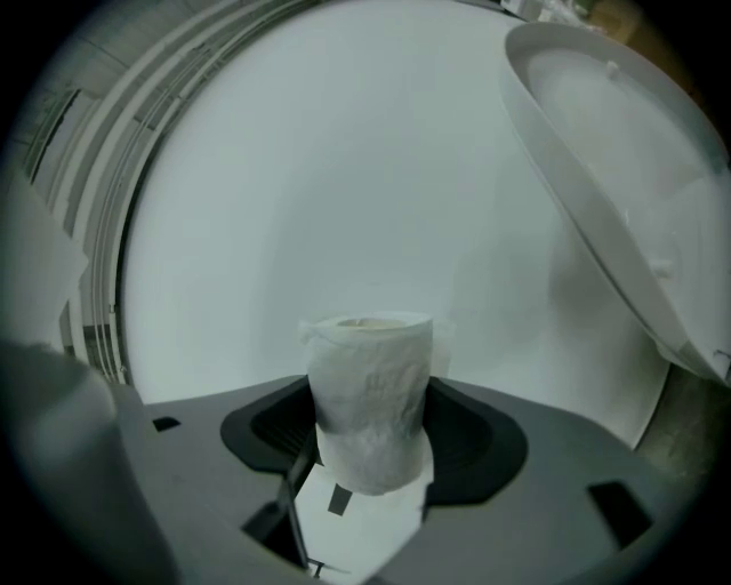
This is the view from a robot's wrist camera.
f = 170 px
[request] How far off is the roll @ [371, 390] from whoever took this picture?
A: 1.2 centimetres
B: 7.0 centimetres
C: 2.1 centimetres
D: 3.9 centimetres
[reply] B
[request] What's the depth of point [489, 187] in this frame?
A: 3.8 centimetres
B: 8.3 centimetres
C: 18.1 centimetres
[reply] C
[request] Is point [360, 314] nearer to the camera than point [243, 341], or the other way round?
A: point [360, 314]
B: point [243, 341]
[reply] A
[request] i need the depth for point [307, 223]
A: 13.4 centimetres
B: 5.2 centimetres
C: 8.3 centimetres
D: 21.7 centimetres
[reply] D
